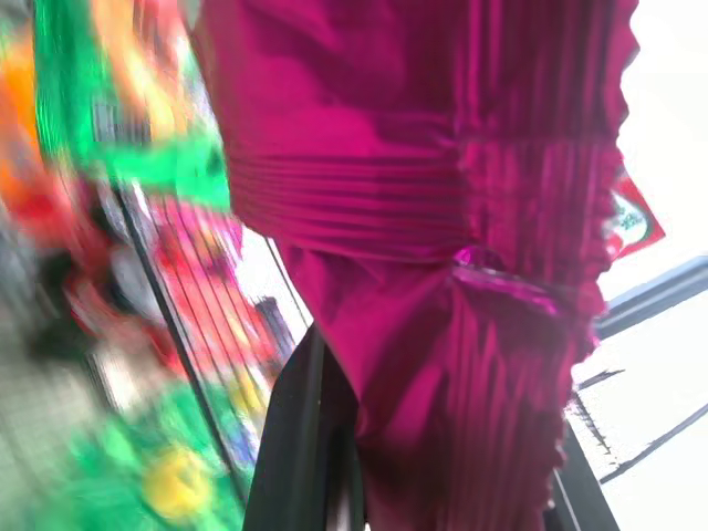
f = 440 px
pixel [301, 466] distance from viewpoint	2.4 inches.
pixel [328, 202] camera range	2.6 inches.
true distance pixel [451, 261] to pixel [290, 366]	1.2 inches.
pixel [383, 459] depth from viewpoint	2.6 inches.
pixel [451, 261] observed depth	2.5 inches.
